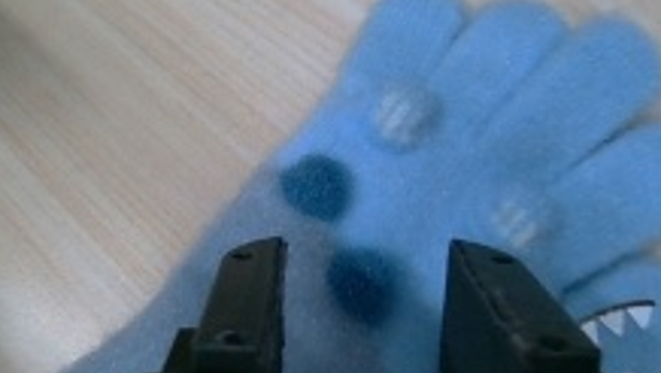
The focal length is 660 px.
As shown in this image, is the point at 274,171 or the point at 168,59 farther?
the point at 168,59

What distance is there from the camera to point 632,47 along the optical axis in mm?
141

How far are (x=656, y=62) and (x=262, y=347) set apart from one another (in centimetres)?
10.8

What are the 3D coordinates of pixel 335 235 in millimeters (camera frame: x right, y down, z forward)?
(1, 10, 131)

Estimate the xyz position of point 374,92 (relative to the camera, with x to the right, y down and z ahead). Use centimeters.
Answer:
(0.9, -2.0, 14.3)

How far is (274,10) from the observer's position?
0.16 m

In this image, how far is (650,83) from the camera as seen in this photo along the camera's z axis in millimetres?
138

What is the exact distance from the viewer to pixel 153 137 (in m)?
0.16

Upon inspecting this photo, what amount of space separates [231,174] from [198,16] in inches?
1.68

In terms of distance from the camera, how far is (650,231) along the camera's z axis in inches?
5.12

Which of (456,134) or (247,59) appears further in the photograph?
(247,59)

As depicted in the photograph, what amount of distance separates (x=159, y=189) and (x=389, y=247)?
5.7 cm

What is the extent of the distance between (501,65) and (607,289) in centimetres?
5.1

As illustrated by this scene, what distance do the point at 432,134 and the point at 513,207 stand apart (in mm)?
22

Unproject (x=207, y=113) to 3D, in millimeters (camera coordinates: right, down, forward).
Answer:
(-29, -17, 157)

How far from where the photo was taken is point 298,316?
123 millimetres

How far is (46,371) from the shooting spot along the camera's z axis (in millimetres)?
142

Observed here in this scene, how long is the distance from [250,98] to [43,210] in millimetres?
56

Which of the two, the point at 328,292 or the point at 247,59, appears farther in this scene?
the point at 247,59

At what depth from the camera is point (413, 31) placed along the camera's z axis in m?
0.15

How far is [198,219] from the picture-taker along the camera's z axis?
5.86 inches
